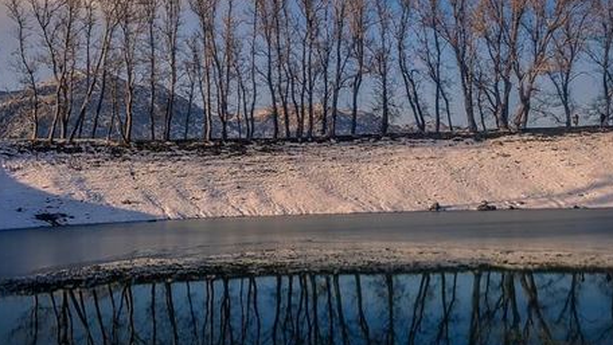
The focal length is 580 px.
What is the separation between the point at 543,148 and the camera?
3271 centimetres

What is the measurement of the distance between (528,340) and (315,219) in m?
17.4

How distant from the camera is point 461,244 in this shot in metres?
15.3

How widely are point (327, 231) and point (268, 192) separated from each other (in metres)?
9.88

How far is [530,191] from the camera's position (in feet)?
92.7

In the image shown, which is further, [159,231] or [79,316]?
[159,231]

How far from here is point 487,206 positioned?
26.7m

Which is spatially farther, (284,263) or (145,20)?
(145,20)

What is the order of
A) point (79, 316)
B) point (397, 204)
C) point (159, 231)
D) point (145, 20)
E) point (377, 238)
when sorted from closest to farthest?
point (79, 316), point (377, 238), point (159, 231), point (397, 204), point (145, 20)

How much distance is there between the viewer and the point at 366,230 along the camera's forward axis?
19.8m

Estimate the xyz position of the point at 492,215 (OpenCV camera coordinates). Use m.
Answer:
(7.54, 1.73, 23.90)

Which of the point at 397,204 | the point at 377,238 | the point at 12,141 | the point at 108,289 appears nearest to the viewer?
the point at 108,289

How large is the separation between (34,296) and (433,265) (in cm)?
797

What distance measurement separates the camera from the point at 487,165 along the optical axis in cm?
3080

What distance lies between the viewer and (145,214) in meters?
26.5

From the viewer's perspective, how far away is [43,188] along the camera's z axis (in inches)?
1087

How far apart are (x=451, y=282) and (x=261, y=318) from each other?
12.6ft

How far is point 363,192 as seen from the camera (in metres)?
28.9

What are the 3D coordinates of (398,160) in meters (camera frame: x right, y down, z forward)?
(5.06, -0.69, 32.14)

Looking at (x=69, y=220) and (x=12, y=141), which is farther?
(x=12, y=141)

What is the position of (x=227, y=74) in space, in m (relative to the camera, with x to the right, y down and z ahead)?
(-6.04, -7.52, 43.77)

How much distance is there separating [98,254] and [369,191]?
1590 centimetres

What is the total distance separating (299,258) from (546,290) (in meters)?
5.81
